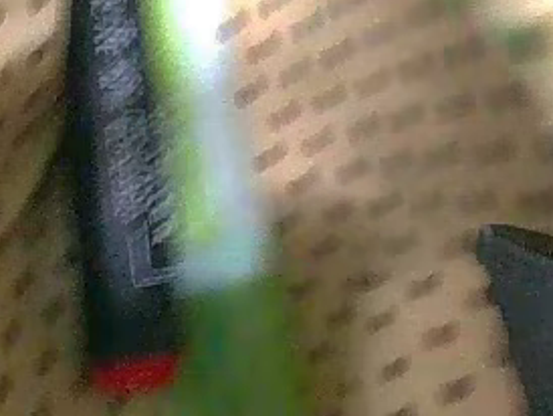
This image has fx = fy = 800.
(1) I want to know how far the dark barrel at x=116, y=168 is from the camera. Give it in mm.
Solution: Looks like 133 millimeters.
(2) So how far away from us is the point at x=75, y=9 in this picture (mm)?
Solution: Looks like 134 millimeters.
(3) Am I right that the point at x=275, y=295 is closer to the camera than the point at x=436, y=366, or not?
Solution: No
(4) please estimate depth for the point at x=348, y=243
Give it in mm.
Solution: It's 147 millimeters away.
(5) Guess how far the point at x=130, y=51 is from the lens. Give it in mm.
Solution: Close to 137 millimeters.
(6) How far does the camera sit from the point at x=93, y=7 (mm)?
Solution: The camera is 135 millimeters from the point at x=93, y=7.
(7) What is the distance between the camera and the point at x=267, y=99 (mm)?
Solution: The point at x=267, y=99 sits about 151 millimeters away.
(8) Measure the straight-line distance from the point at x=436, y=366 to the dark barrel at x=116, y=168. Give it in mm.
Solution: Roughly 61 millimeters in a straight line.
